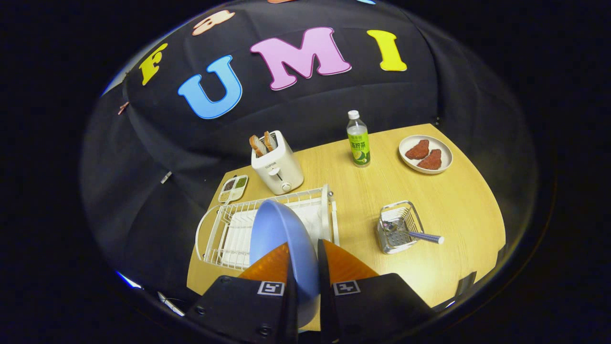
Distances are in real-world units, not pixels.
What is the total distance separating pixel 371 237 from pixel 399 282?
310mm

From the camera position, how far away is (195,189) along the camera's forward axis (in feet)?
2.95

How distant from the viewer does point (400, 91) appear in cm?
54.4

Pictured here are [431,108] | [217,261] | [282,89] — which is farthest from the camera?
[431,108]

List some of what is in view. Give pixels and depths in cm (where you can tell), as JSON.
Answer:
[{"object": "drink bottle", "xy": [358, 141], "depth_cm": 43.2}, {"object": "wooden table", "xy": [453, 205]}, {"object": "spoon", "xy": [419, 235]}, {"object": "blue plate", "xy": [279, 229]}, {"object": "small seasoning tray", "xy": [233, 188], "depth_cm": 64.5}, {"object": "white toaster", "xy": [278, 167], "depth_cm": 45.6}]

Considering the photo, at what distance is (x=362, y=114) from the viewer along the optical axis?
2.106 ft

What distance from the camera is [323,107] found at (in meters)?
0.61

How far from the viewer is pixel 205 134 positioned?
2.104ft

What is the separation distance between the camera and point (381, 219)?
29.8 cm

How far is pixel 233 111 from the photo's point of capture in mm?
578

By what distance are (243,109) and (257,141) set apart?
9.66 inches

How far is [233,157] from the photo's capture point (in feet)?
2.55

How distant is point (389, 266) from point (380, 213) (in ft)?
0.48

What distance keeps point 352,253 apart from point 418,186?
293 mm

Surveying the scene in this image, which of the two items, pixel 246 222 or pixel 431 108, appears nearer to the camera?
pixel 246 222

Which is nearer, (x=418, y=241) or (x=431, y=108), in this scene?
(x=418, y=241)

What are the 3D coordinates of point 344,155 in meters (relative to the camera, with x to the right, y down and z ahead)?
(0.138, -0.106, 0.598)

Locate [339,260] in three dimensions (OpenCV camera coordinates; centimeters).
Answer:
(2.2, 6.8, 9.7)
